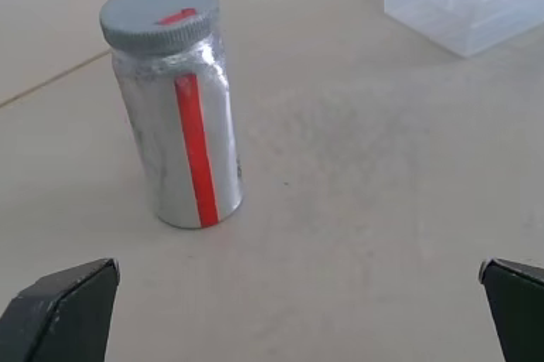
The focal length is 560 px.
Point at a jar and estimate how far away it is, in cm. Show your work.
Position in the image: (175, 119)
Edges: (128, 111), (229, 98)
Span in the image = √((229 − 128)² + (111 − 98)²) = 102 px
True span ≈ 4.3 cm
Distance from the camera = focal length × true span ÷ span in the image = 560 × 4.3 ÷ 102 = 23.6 cm
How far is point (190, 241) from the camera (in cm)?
25.8
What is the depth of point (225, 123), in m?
0.24
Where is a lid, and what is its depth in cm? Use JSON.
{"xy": [160, 16], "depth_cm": 21.2}
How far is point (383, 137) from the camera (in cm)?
29.4
